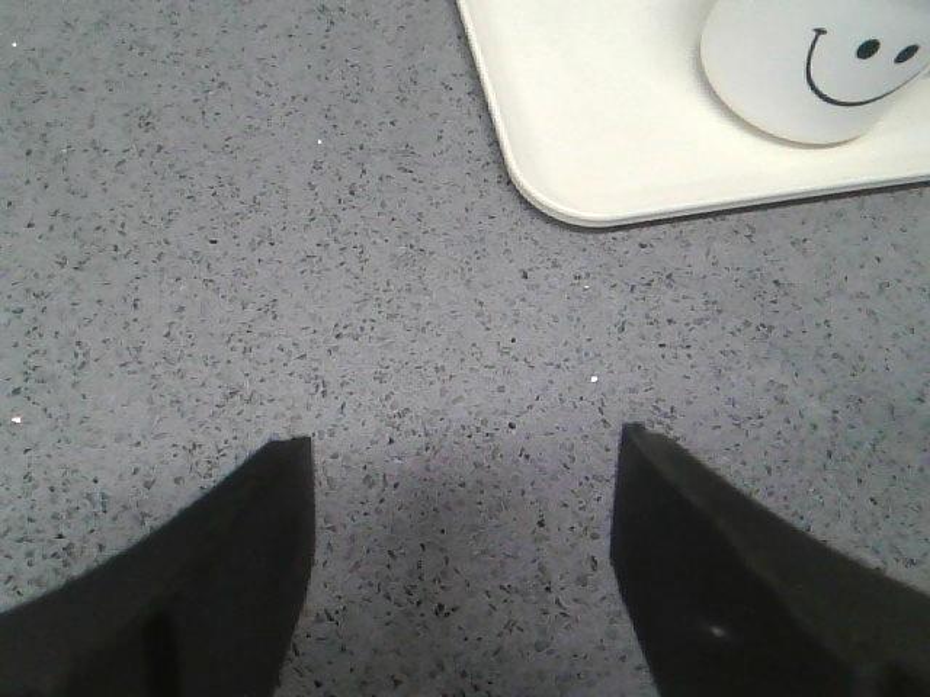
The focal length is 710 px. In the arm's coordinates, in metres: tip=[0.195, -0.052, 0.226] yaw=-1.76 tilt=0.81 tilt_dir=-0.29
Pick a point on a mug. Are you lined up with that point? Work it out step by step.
Mug: at (811, 71)
Spot straight below the gripper: (410, 587)
Offset right in the picture ≈ 0.138 m
Offset up in the picture ≈ 0.185 m
Picture right, in the arm's axes = (cos(yaw), sin(yaw)) = (cos(-1.76), sin(-1.76)) = (-0.188, -0.982)
Picture up, in the arm's axes = (-sin(yaw), cos(yaw)) = (0.982, -0.188)
Move = offset right × picture right + offset up × picture up = 0.138 × (-0.188, -0.982) + 0.185 × (0.982, -0.188) = (0.156, -0.170) m
Goal = tip + move = (0.195, -0.052) + (0.156, -0.170) = (0.351, -0.222) m
Distance to move = √(0.156² + (-0.170)²) = 0.231 m
Lined up (within 0.02 m)? 0.231 ≥ 0.02, so no
